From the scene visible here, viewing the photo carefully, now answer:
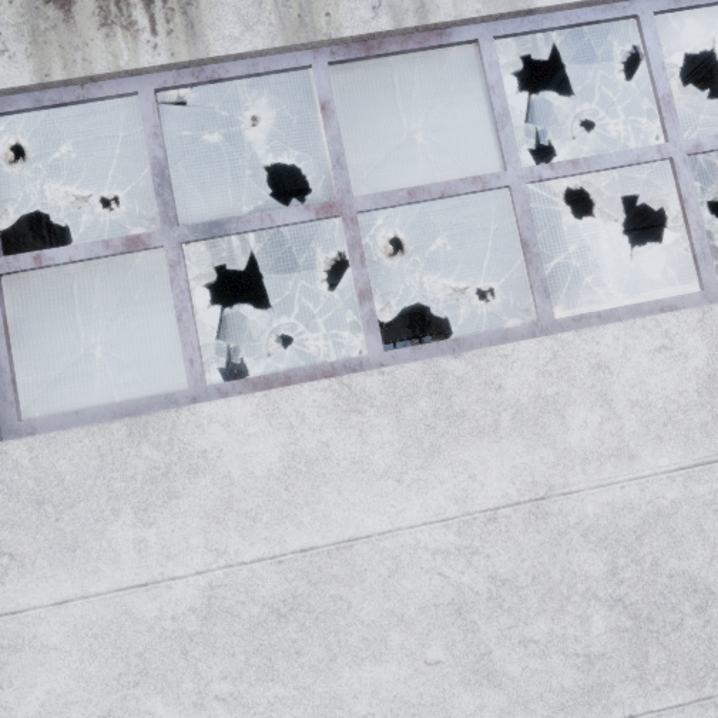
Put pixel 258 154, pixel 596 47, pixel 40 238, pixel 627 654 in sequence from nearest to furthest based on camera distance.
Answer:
pixel 627 654 → pixel 596 47 → pixel 40 238 → pixel 258 154

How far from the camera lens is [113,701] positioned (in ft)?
8.68

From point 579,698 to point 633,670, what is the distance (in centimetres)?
36

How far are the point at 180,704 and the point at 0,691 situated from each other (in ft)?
3.24

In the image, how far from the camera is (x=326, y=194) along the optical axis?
27.7 ft

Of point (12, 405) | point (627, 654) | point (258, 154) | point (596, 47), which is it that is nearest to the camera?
point (627, 654)

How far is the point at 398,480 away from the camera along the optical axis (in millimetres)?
2682

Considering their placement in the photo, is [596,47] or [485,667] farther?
[596,47]

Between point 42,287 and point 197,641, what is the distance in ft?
14.7

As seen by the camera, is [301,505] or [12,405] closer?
[301,505]

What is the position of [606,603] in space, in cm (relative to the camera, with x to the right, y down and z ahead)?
(148, 146, 256)

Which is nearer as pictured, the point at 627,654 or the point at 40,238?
the point at 627,654

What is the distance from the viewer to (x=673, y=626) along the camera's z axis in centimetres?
253

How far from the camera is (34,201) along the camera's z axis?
221 inches

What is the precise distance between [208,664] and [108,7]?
157 inches

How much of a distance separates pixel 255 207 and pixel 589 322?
6.25 metres

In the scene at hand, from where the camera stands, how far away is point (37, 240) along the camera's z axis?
551 cm

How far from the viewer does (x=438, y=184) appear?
9.49 ft

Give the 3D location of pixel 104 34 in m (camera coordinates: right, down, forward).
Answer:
(-1.55, -1.99, 3.01)

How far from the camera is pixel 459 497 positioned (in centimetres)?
265

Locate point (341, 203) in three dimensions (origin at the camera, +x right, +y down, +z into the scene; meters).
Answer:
(-0.10, -0.98, 2.91)

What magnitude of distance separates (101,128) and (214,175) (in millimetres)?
1855

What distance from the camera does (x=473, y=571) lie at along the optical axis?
2613 millimetres
